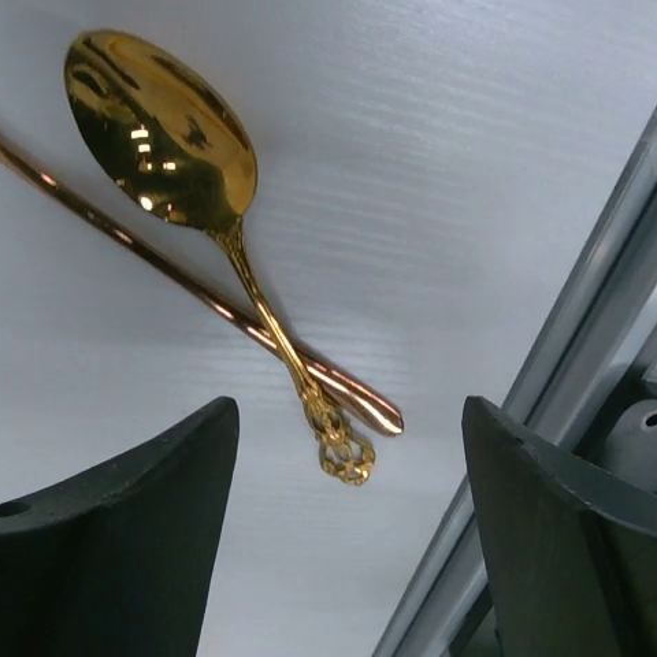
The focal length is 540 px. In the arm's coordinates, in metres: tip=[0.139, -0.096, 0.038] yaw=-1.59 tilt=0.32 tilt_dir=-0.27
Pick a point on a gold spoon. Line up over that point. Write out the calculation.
Gold spoon: pixel (158, 129)
Going straight down, the gripper lands at: (342, 343)
Offset right in the image ≈ -0.042 m
Offset up in the image ≈ 0.070 m
Image right, in the arm's axes = (cos(yaw), sin(yaw)) = (cos(-1.59), sin(-1.59)) = (-0.019, -1.000)
Image up, in the arm's axes = (-sin(yaw), cos(yaw)) = (1.000, -0.019)
Move = offset right * image right + offset up * image up = -0.042 * (-0.019, -1.000) + 0.070 * (1.000, -0.019) = (0.071, 0.041) m
Target = tip + move = (0.139, -0.096) + (0.071, 0.041) = (0.210, -0.055) m
Length of the move = sqrt(0.071^2 + 0.041^2) = 0.082 m
Lined up before moving (within 0.02 m)? 0.082 >= 0.02, so no
